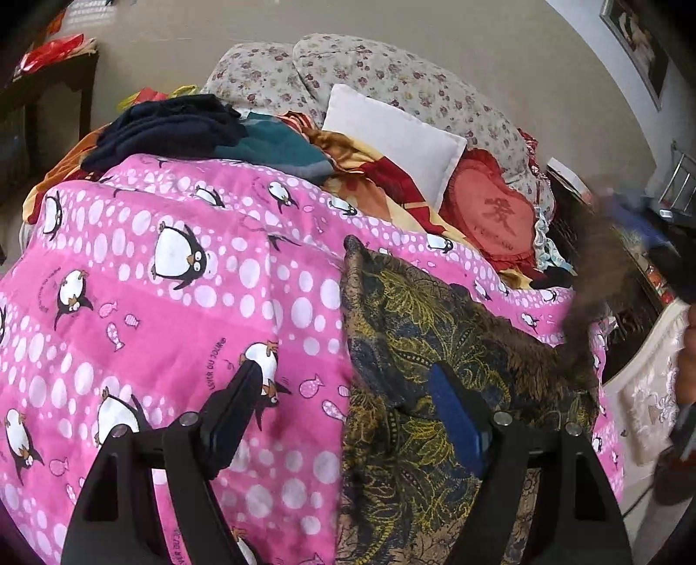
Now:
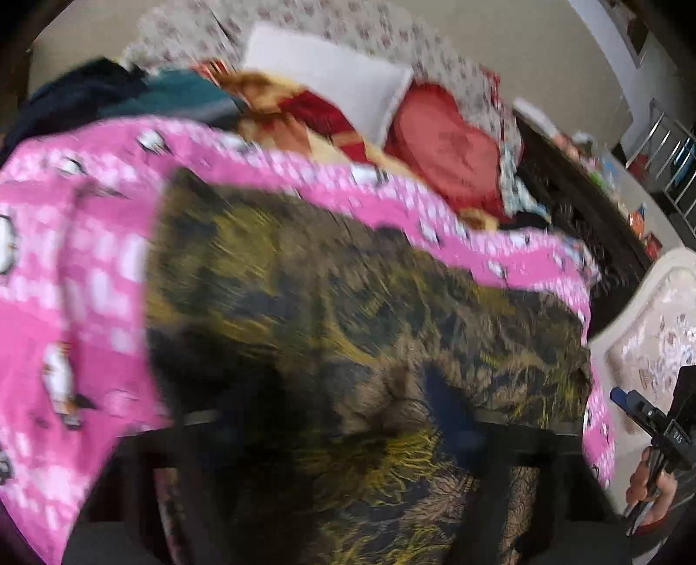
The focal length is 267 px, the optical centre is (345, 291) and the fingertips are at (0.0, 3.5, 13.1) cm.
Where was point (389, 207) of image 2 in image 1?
[454, 269]
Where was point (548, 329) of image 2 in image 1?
[566, 364]
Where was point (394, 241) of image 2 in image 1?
[463, 296]
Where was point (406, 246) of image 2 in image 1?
[470, 300]
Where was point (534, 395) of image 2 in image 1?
[552, 410]
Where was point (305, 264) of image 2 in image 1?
[426, 308]
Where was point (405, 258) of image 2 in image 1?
[471, 308]
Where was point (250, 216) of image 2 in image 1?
[390, 274]
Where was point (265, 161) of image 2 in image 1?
[365, 223]
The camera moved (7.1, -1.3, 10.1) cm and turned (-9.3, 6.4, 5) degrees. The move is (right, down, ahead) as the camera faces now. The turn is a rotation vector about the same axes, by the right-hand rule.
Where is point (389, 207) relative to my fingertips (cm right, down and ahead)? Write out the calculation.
In image 1: (454, 269)
Lens distortion: too large to triangulate
Depth by eye ≈ 32.3 cm
Right of the camera ≈ 5.5 cm
Down from the camera ≈ -10.6 cm
Offset = (right, down, depth) − fingertips = (5.5, -10.6, 32.3) − (0.0, 3.5, 13.1) = (5.5, -14.1, 19.2) cm
Would closing now pinch that exact spot? no
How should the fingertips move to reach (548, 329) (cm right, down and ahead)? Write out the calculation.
In image 1: (566, 364)
Lens distortion: too large to triangulate
Depth by eye ≈ 22.7 cm
Right of the camera ≈ 22.1 cm
Down from the camera ≈ 4.1 cm
Offset = (right, down, depth) − fingertips = (22.1, 4.1, 22.7) − (0.0, 3.5, 13.1) = (22.1, 0.6, 9.6) cm
Would closing now pinch that exact spot? no
